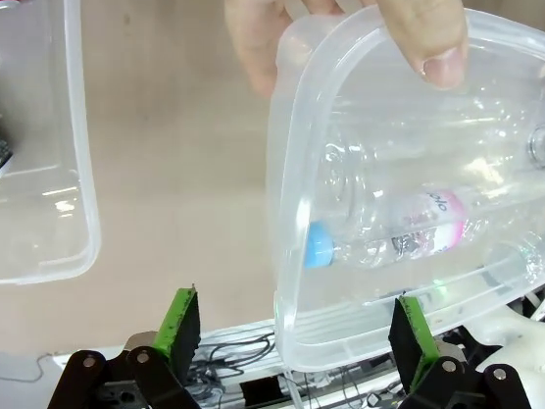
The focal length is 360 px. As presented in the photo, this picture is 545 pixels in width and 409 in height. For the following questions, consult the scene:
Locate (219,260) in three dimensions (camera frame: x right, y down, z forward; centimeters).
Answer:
(-6.5, 6.8, 42.7)

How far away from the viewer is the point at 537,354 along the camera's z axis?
22.17 inches

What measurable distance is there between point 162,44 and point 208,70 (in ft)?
0.15

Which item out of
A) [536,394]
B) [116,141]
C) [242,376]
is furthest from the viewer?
[242,376]

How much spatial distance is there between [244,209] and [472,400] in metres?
0.33

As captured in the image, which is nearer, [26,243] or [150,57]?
[150,57]

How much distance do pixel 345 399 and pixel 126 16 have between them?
108.8cm

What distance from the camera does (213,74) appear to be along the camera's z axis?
298 mm

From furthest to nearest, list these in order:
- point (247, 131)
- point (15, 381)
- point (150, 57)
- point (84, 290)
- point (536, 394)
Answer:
point (15, 381)
point (536, 394)
point (84, 290)
point (247, 131)
point (150, 57)

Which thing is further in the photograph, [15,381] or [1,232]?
[15,381]

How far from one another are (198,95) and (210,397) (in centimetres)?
81.3

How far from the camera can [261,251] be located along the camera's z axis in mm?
439

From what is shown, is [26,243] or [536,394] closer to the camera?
[26,243]

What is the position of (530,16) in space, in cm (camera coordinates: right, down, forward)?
(35.0, -26.0, 34.1)

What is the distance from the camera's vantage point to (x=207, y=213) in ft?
1.25

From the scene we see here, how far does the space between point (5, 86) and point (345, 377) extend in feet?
3.57

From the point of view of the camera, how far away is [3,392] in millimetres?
1807

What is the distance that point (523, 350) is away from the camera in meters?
0.58

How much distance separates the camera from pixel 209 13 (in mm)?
265

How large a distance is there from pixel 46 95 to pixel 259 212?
0.26 metres

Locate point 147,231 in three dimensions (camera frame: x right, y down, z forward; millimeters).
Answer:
(-137, 30, 373)

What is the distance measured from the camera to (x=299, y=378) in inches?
38.76

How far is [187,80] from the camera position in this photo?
29.4cm
